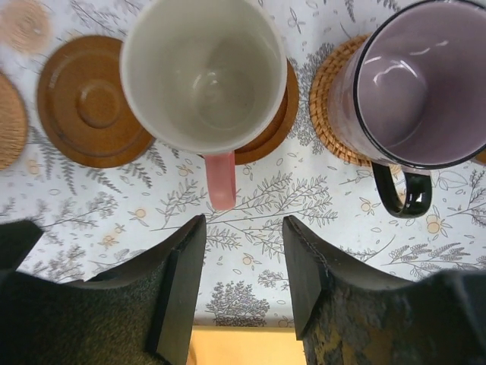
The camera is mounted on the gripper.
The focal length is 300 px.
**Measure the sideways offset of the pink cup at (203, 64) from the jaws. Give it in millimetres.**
Left by 32 mm.

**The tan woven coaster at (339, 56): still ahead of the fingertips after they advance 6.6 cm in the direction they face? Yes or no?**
Yes.

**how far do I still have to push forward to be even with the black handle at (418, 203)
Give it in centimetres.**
2.6 cm.

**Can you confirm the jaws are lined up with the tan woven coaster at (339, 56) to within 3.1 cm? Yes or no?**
No.

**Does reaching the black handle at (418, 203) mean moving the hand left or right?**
Right.

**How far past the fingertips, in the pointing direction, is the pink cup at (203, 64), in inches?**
5.3 in.

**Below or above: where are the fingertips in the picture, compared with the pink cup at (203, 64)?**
Below.

